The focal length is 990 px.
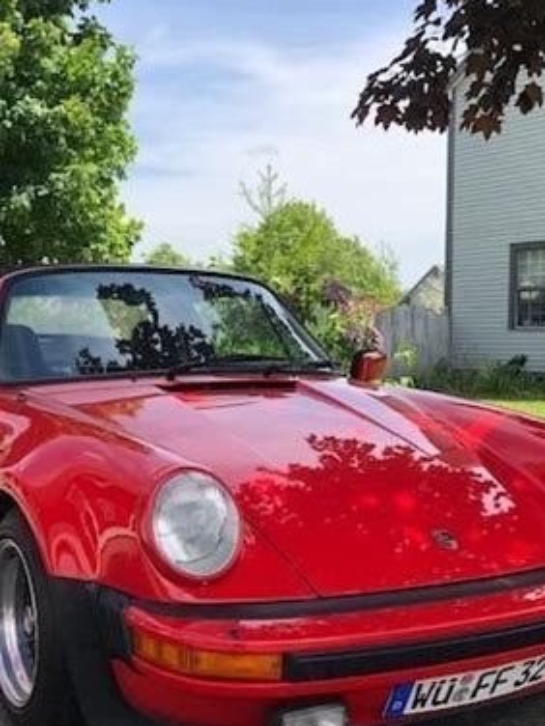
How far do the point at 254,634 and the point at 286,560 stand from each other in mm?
236

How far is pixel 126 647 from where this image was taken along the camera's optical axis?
239cm

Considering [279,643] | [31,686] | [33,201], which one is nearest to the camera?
[279,643]

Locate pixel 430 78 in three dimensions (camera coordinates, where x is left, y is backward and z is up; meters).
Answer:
(-0.71, -4.59, 1.29)

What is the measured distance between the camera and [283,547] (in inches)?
97.0

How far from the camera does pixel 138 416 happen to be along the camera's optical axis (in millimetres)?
3008

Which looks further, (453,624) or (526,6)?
(526,6)

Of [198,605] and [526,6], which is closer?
[198,605]

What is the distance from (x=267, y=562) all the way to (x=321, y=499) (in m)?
0.29

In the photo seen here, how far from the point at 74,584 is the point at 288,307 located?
2.23 metres

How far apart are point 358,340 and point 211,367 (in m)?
8.35

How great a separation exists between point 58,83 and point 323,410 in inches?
436

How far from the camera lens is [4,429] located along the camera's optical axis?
325 cm

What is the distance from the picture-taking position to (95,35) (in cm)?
1449

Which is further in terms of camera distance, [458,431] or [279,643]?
[458,431]

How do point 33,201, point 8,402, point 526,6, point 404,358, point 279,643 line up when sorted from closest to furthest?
point 279,643
point 8,402
point 526,6
point 33,201
point 404,358

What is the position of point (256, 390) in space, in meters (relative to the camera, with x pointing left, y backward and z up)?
(0.06, -3.54, -0.10)

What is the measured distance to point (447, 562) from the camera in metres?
2.59

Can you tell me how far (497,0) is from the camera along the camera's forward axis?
13.6 feet

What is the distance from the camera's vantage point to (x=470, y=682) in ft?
8.20

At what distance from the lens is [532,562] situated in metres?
2.71

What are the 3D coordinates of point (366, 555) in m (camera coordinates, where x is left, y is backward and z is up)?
(-0.24, -2.52, -0.49)

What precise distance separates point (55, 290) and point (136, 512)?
5.53 ft
